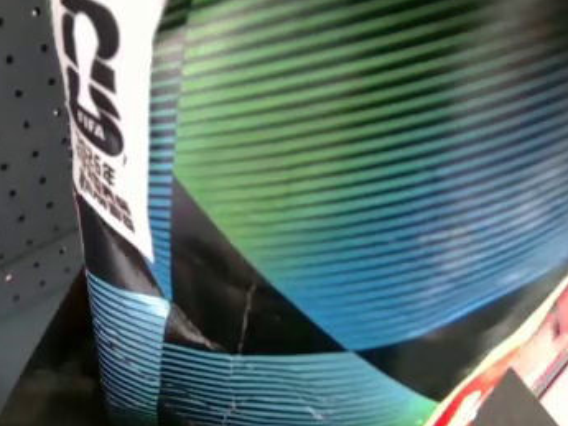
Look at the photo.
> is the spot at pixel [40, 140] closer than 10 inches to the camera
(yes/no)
no
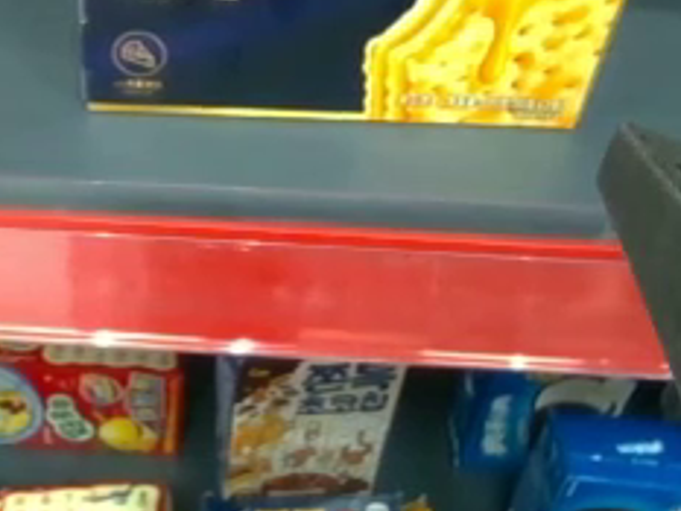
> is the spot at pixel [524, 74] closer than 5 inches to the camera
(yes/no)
no
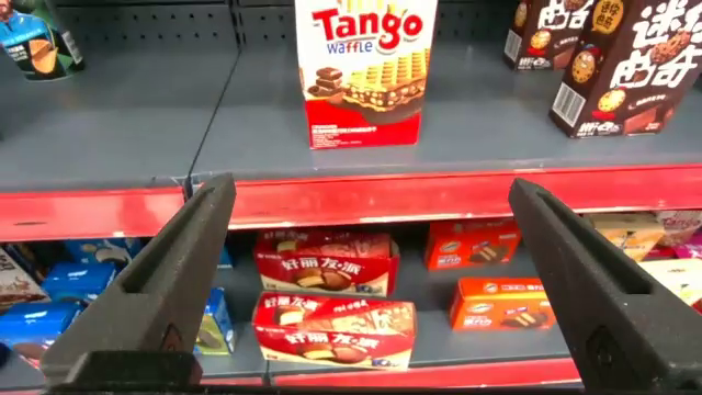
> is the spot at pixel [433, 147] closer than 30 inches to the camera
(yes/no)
yes
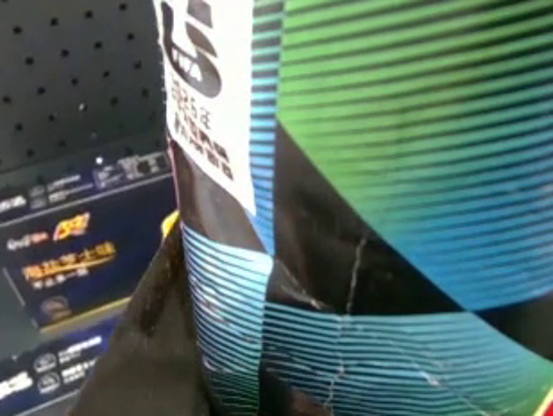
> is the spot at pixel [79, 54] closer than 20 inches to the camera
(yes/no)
yes
